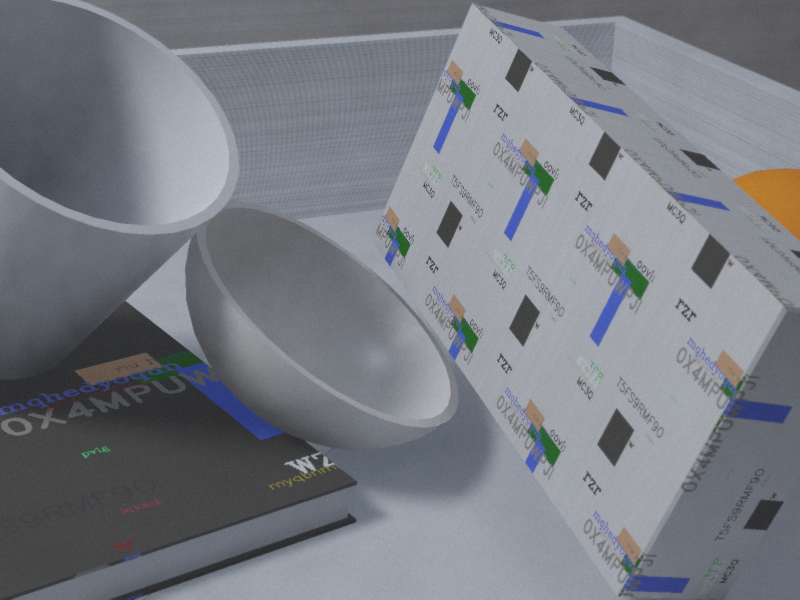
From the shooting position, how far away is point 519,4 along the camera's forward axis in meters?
0.979

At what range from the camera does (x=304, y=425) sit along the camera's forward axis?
15.71 inches

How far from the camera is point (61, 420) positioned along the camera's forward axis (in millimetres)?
423

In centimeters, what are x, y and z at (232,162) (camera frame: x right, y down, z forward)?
(-4.6, -3.8, 40.8)

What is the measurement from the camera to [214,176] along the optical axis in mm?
411

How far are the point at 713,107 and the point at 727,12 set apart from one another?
481mm

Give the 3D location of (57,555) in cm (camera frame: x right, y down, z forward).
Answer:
(-8.3, 6.2, 36.1)

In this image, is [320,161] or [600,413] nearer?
[600,413]

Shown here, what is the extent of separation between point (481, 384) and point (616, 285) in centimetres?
6.2

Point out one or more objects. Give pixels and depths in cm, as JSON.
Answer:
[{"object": "bowl", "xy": [315, 330], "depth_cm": 46.4}]

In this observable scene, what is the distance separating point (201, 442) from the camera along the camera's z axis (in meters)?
0.414

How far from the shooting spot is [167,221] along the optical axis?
42.3cm

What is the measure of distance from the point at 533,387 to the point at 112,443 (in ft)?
0.383

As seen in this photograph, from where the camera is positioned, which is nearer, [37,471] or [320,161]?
[37,471]

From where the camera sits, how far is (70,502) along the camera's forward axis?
383mm

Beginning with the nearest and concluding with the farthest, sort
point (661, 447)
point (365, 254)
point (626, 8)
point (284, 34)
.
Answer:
point (661, 447), point (365, 254), point (284, 34), point (626, 8)

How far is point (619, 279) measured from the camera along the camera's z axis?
0.370m
